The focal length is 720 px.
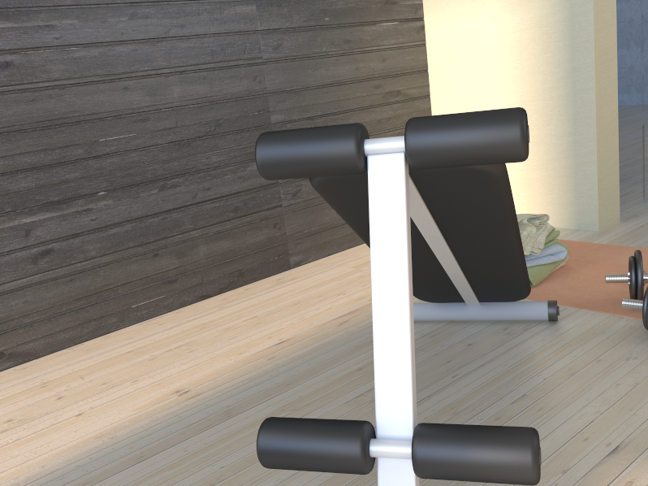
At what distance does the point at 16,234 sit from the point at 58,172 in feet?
0.82

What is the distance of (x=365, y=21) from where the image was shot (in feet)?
10.9

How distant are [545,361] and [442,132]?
108cm

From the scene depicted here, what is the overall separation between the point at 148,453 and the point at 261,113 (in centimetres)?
164

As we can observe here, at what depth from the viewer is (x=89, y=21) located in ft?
8.04

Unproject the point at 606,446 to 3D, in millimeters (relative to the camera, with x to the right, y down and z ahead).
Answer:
(595, 429, 1524)

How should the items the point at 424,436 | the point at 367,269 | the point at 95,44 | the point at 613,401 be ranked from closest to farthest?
1. the point at 424,436
2. the point at 613,401
3. the point at 95,44
4. the point at 367,269

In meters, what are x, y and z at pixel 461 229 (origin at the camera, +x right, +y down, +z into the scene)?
(0.29, -0.03, 1.52)

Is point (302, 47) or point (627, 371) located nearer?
point (627, 371)

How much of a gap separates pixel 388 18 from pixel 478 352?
1931mm

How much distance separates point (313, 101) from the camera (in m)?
3.16

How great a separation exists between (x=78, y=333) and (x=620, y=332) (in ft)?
5.85

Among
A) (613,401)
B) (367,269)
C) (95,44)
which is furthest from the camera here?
(367,269)

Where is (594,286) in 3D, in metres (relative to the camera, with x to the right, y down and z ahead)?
(0.93, 0.15, 2.49)

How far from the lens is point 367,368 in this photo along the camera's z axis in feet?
6.72

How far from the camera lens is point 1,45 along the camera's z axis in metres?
2.27

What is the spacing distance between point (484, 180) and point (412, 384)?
37 cm

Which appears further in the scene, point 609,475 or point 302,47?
point 302,47

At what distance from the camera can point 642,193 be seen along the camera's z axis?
3.79 m

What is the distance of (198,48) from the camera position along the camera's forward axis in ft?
9.01

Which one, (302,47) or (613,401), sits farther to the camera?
(302,47)

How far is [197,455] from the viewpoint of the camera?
168cm

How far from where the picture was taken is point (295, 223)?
3156 millimetres
